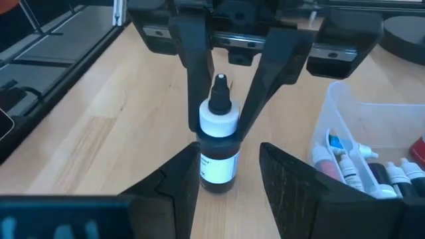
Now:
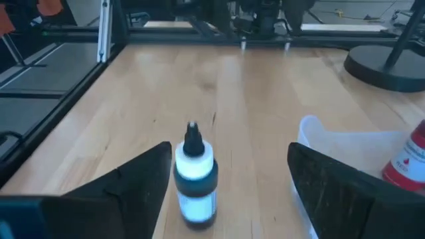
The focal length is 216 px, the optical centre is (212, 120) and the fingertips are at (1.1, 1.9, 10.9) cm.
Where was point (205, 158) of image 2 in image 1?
[230, 116]
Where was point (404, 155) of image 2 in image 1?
out of view
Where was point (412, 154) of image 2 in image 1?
out of view
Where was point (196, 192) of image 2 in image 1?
[218, 152]
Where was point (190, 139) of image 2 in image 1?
[218, 93]
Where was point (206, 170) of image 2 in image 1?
[230, 130]
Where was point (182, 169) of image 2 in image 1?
[205, 126]
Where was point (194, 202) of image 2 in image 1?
[215, 164]
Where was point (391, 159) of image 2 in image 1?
[422, 136]
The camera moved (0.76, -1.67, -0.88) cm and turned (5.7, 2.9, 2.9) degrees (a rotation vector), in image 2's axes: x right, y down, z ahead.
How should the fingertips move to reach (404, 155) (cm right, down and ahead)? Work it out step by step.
Same point in image 1: out of view, so can't triangulate
Depth: about 21.4 cm
Right of the camera: about 19.4 cm
Down from the camera: about 3.5 cm
From the fingertips = (right, down, depth) - fingertips = (19.4, 3.5, 21.4) - (1.1, 1.9, 10.9) = (18.3, 1.6, 10.5) cm
Is that point where the fingertips would close? no
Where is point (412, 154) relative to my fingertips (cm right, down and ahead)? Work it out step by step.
Same point in image 1: out of view, so can't triangulate
Depth: about 20.7 cm
Right of the camera: about 19.5 cm
Down from the camera: about 3.3 cm
From the fingertips = (right, down, depth) - fingertips = (19.5, 3.3, 20.7) - (1.1, 1.9, 10.9) = (18.4, 1.4, 9.8) cm
Is that point where the fingertips would close? no
